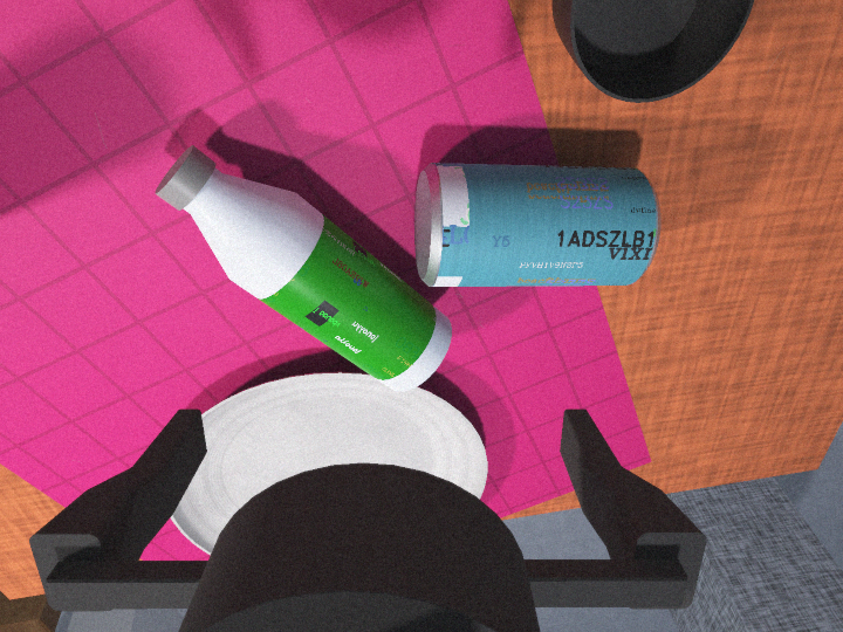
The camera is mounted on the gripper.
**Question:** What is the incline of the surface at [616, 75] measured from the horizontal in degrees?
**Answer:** Approximately 82°.

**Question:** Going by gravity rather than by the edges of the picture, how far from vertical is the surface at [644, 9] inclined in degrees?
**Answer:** Approximately 90°.

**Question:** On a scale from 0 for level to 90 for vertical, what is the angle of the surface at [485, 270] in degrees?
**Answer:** Approximately 16°.

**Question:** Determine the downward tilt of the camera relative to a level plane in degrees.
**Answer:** Approximately 52°.

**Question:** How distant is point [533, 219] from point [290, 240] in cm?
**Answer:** Approximately 12.1 cm.

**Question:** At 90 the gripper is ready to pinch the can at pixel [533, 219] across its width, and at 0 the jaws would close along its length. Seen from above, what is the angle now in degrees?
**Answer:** Approximately 4°.

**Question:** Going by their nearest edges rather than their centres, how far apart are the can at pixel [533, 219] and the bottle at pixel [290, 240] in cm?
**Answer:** Approximately 1.4 cm.

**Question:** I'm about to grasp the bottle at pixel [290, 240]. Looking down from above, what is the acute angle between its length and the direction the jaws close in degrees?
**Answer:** Approximately 47°.

